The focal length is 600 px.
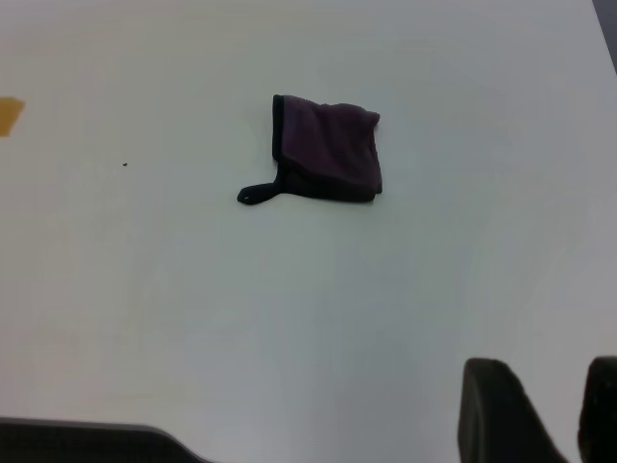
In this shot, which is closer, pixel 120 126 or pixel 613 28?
pixel 120 126

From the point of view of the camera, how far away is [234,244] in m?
0.544

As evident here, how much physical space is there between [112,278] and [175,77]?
9.69 inches

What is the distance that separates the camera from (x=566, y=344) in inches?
20.22

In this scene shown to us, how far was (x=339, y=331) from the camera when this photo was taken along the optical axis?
1.658ft

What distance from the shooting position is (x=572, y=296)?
1.766ft

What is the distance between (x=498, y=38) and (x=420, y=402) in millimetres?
455

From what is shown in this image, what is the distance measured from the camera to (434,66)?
68.5 cm

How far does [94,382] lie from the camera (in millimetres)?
470

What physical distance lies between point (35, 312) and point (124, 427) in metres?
0.126

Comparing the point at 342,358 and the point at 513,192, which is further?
the point at 513,192

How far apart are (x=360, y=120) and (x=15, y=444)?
0.412 metres

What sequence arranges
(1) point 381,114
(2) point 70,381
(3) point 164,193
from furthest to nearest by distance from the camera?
(1) point 381,114 → (3) point 164,193 → (2) point 70,381

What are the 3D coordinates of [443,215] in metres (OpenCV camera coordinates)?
(0.129, -0.016, 0.577)

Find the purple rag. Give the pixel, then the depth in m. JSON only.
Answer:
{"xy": [327, 151], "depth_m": 0.585}

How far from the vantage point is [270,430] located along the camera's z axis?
0.458 meters

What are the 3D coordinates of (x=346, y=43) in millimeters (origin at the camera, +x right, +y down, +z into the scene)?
(43, -216, 697)

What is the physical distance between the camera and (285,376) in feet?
1.581
